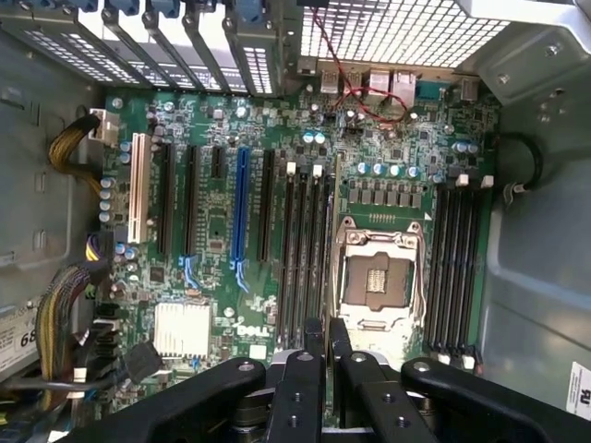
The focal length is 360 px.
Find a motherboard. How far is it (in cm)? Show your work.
Position in the image: (257, 216)
Endpoints: (114, 249), (485, 240)
Size in pixels = √((485 - 114)² + (249 - 240)²) = 371 px
True size ≈ 30.3 cm
Depth = focal length · true size / size in pixels = 360 · 30.3 / 371 = 29.4 cm
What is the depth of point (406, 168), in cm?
29.6
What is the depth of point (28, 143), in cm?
22.0
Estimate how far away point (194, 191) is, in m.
0.29
